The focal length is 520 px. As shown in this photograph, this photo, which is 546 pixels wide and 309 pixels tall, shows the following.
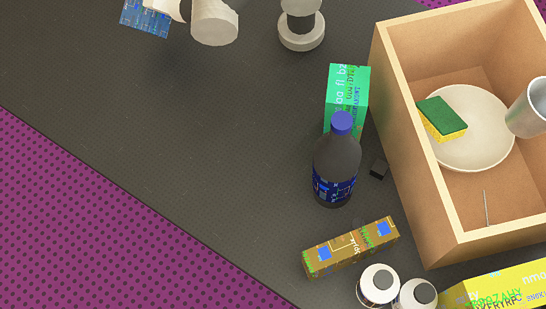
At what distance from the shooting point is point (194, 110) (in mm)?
1068

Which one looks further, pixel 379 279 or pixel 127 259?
pixel 127 259

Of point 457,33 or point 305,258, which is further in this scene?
point 457,33

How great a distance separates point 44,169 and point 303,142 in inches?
51.42

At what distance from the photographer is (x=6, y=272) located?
1811 mm

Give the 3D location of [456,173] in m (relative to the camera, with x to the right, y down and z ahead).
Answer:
(0.346, 0.036, 0.979)

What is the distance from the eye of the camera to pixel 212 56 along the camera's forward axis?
1.114m

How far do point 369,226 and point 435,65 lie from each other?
368 millimetres

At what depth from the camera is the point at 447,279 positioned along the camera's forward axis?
0.911 meters

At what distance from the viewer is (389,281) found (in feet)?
2.586

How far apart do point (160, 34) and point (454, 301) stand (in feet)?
2.367

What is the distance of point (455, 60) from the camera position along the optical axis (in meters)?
1.016

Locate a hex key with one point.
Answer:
(486, 210)

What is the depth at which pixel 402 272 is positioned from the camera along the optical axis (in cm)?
92.0

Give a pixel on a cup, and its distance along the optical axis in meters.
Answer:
[525, 113], 0.781 meters

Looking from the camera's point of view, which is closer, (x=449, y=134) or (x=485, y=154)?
(x=449, y=134)

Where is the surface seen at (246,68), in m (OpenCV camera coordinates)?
(-0.055, -0.181, 1.097)

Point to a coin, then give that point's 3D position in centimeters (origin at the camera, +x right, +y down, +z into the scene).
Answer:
[357,223], at (15.6, 12.6, 95.6)

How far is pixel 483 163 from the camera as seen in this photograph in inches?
37.69

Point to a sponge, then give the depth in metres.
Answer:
(440, 120), 0.910 metres

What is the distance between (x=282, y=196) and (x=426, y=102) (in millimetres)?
316
